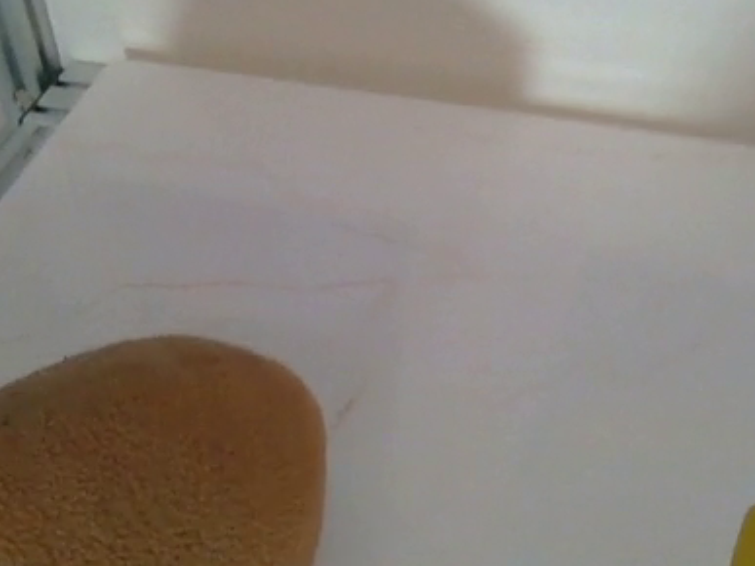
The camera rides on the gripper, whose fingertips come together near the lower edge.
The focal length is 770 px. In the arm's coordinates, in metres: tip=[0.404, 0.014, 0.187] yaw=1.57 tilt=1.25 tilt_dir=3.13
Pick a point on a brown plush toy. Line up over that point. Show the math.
Brown plush toy: pixel (133, 486)
Spot straight below the gripper: below the picture
Error right in the picture: about -0.048 m
Error up in the picture: about 0.050 m
Picture right, in the arm's axes = (cos(yaw), sin(yaw)) = (cos(1.57), sin(1.57)) = (0.001, 1.000)
Picture up, in the arm's axes = (-sin(yaw), cos(yaw)) = (-1.000, 0.001)
Move = error right * picture right + error up * picture up = -0.048 * (0.001, 1.000) + 0.050 * (-1.000, 0.001) = (-0.050, -0.048) m
New position = tip + move = (0.404, 0.014) + (-0.050, -0.048) = (0.354, -0.034) m
Distance to move = sqrt((-0.050)^2 + (-0.048)^2) = 0.069 m
Lined up already (within 0.02 m)? 0.069 >= 0.02, so no
